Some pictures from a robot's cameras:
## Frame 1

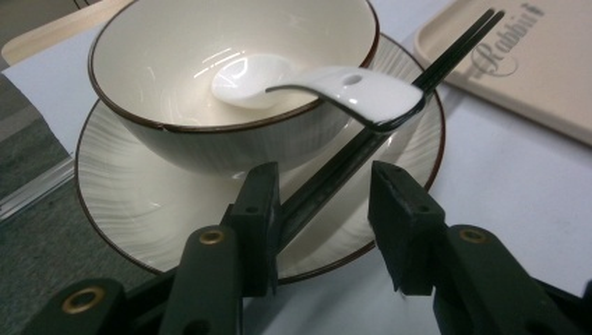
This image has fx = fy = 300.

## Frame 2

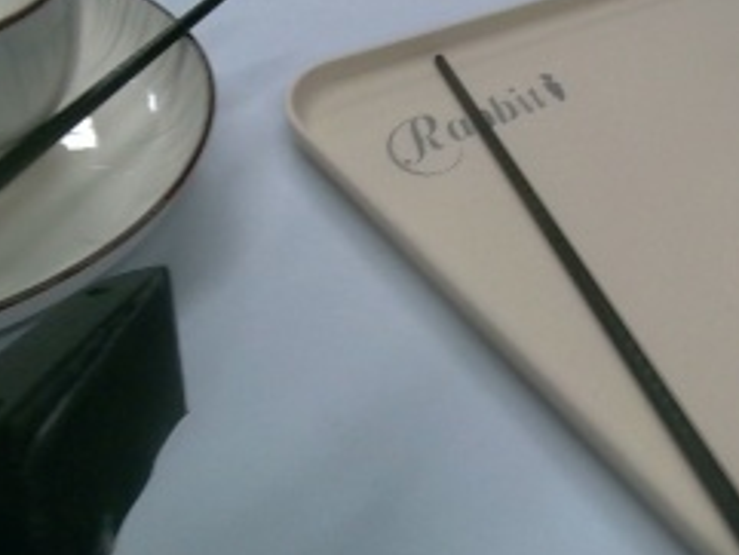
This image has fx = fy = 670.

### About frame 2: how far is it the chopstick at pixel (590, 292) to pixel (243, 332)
roughly 0.111 metres

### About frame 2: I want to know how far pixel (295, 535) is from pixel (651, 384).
It comes to 0.110 metres.

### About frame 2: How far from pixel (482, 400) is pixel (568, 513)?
It's about 0.037 metres.

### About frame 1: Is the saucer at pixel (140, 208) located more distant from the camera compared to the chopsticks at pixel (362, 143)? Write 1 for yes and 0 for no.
1

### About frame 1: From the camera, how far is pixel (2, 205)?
Somewhere near 0.965 metres.

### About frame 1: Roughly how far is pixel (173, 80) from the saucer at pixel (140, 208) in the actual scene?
It's about 0.066 metres.

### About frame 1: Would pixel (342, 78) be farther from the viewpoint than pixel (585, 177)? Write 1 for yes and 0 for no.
0

